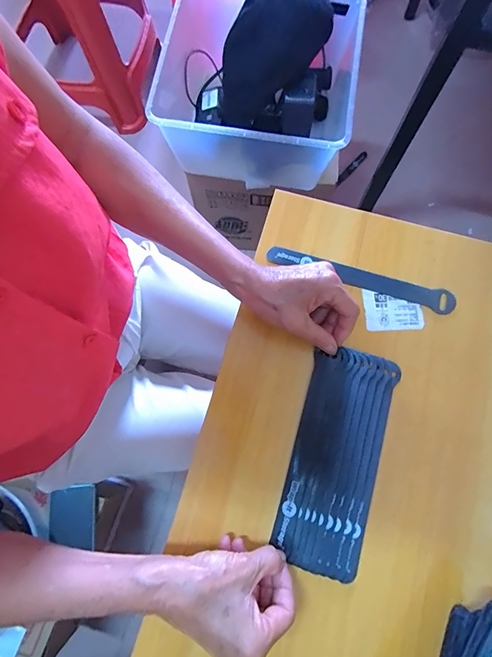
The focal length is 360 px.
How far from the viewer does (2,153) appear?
19.5 centimetres

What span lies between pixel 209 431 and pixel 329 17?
612mm

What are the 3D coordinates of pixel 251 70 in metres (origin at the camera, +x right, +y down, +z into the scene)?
(0.009, -0.424, 0.599)

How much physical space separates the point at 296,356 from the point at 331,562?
7.21 inches

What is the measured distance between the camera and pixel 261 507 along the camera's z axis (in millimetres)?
333

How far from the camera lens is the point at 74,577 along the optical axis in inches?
10.38

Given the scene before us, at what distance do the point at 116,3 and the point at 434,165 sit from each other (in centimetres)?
104.5

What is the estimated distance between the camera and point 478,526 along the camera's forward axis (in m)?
0.33

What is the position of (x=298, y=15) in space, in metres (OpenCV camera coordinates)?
(0.076, -0.450, 0.525)

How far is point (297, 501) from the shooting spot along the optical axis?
33.1 cm

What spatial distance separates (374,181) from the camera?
1.09 meters

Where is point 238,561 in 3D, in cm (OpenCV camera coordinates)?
(-0.6, 17.9, 27.9)

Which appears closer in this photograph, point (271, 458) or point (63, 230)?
point (63, 230)

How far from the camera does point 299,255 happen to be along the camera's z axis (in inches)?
15.36

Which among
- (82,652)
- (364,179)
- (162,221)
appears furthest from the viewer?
(364,179)

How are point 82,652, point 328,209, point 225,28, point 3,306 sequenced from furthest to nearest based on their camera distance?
point 82,652 > point 225,28 > point 328,209 > point 3,306

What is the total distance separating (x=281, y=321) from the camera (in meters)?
0.33

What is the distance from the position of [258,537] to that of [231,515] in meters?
0.03

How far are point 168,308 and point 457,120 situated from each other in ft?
3.48

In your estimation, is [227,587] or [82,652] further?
[82,652]

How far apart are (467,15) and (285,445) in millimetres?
855

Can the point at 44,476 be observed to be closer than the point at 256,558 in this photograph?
No

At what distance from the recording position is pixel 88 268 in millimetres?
275
